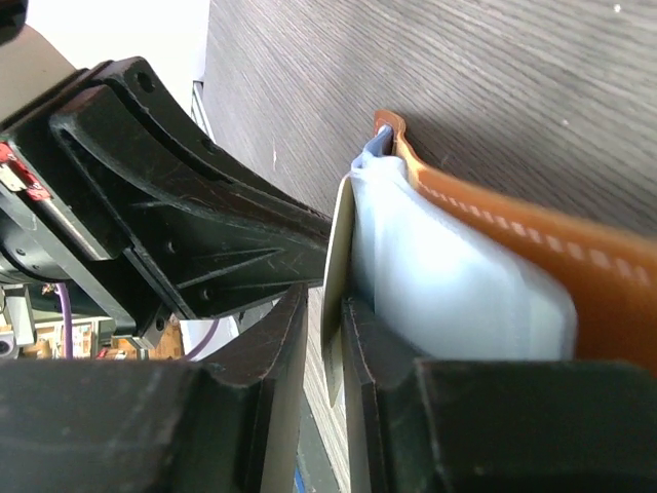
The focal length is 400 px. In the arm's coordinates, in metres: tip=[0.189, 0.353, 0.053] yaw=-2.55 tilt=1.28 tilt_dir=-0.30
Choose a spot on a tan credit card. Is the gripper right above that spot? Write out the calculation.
Tan credit card: pixel (336, 272)
Where the gripper would land: (406, 289)
Gap right in the picture: about 0.023 m, after correcting for the viewing angle (in raw pixels, the point is left of the landing spot)
Gap up in the picture: about 0.011 m
Picture right, in the arm's axes = (cos(yaw), sin(yaw)) = (cos(-2.55), sin(-2.55)) = (-0.830, -0.558)
Picture up, in the arm's axes = (-sin(yaw), cos(yaw)) = (0.558, -0.830)
Move = gap right * picture right + gap up * picture up = 0.023 * (-0.830, -0.558) + 0.011 * (0.558, -0.830) = (-0.013, -0.022) m
Target = tip + move = (0.189, 0.353) + (-0.013, -0.022) = (0.176, 0.331) m
Length of the move = sqrt((-0.013)^2 + (-0.022)^2) = 0.026 m
Lined up (within 0.02 m)? 0.026 >= 0.02, so no
